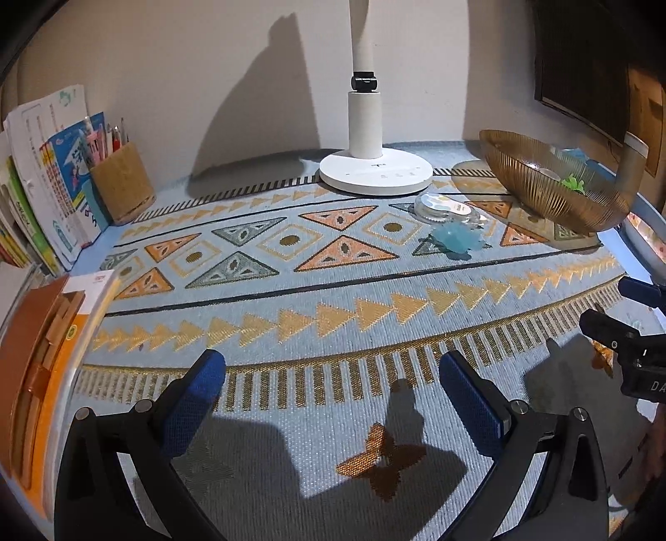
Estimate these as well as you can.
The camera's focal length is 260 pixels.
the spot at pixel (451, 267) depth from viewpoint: 19 centimetres.
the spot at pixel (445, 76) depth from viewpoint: 30 centimetres.
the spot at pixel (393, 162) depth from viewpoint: 32 centimetres.
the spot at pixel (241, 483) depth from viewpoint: 9 centimetres.
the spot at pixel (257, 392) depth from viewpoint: 13 centimetres.
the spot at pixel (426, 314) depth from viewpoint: 16 centimetres.
